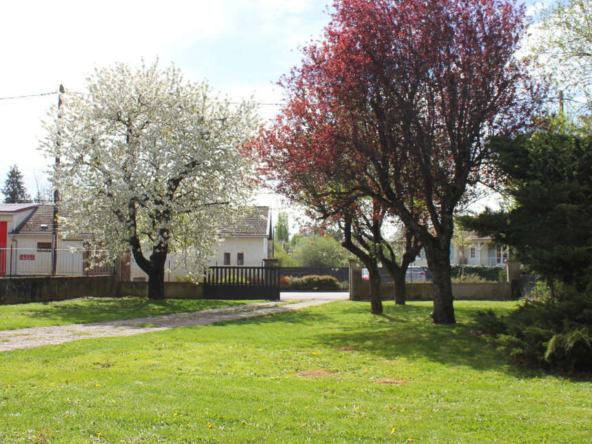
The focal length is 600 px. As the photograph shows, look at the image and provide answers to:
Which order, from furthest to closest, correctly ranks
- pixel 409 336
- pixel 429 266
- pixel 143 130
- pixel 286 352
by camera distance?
pixel 143 130 → pixel 429 266 → pixel 409 336 → pixel 286 352

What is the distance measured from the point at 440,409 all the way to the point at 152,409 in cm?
304

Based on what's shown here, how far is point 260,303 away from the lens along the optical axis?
2527 centimetres

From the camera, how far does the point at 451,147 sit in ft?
49.6

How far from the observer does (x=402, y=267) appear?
22.9m

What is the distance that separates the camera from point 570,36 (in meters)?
12.6

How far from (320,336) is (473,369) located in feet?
16.0

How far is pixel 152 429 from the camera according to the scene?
538 cm

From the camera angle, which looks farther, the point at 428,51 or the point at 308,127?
the point at 308,127

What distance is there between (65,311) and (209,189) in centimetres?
781

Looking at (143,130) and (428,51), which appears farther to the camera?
(143,130)

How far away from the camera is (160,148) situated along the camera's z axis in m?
23.6

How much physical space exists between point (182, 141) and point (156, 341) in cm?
1325

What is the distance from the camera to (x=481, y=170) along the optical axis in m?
16.2

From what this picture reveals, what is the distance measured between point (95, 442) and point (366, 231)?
1879cm

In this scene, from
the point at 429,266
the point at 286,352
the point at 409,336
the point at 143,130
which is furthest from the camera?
the point at 143,130

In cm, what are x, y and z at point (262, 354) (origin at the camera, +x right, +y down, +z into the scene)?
(-57, 229, 1042)

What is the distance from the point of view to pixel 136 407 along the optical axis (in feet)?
20.1

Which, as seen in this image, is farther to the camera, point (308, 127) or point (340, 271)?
point (340, 271)

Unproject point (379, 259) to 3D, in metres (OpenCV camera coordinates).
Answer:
(2.94, 1.32, 21.12)

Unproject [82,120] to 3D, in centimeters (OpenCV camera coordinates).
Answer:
(-850, -405, 2390)

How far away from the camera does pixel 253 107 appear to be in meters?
26.0

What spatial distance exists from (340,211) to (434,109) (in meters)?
4.10
